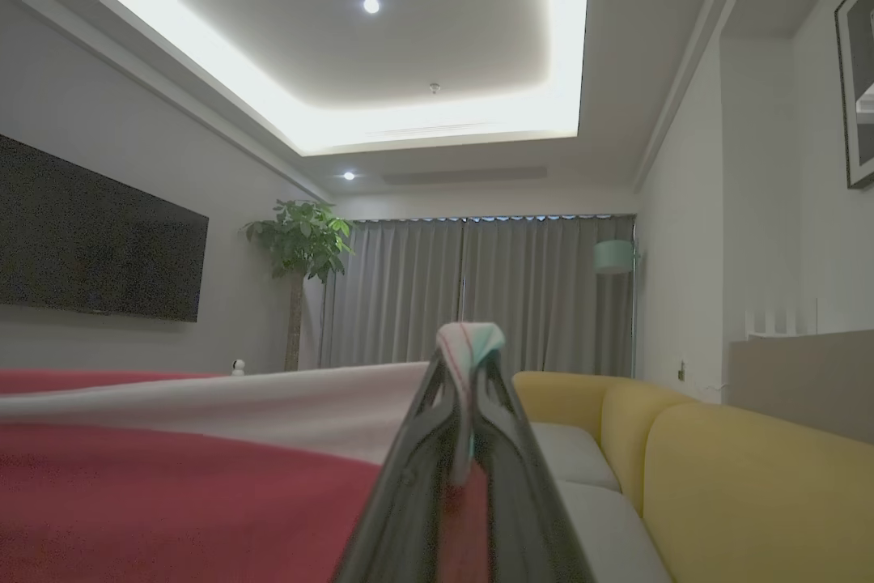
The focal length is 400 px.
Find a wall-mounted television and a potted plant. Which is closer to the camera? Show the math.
Wall-mounted television: at (65, 235), depth ≈ 185.4 cm
Potted plant: at (299, 238), depth ≈ 316.5 cm
Comparison: 185.4 < 316.5
Answer: wall-mounted television
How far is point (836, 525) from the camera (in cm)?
43.8
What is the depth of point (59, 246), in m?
1.830
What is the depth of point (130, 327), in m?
2.241
